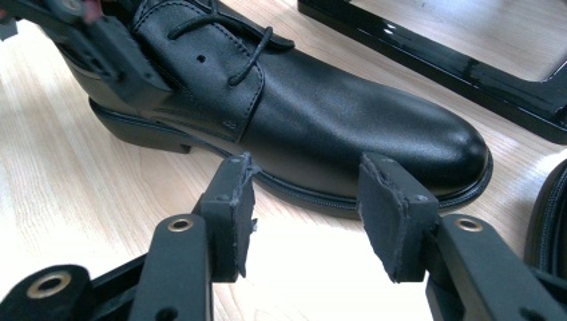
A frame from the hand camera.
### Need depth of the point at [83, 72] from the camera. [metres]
0.171 m.

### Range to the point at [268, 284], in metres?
0.168 m.

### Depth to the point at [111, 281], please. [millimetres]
62 mm.

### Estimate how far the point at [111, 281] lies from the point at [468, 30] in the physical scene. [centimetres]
32.4 cm.

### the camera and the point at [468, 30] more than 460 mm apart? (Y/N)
N.

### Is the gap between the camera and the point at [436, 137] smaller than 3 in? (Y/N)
N.

